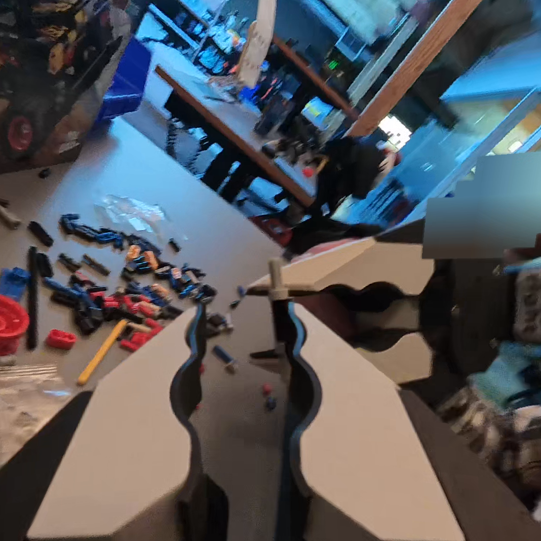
farthest of the grey axle at <275, 279> and the yellow axle at <102, 353>	the yellow axle
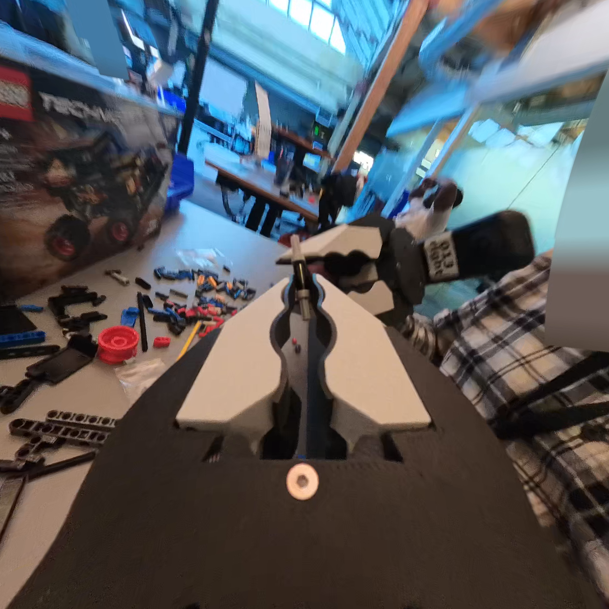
farthest of point <12, 501> and the red wheel at <117, 343>	the red wheel at <117, 343>
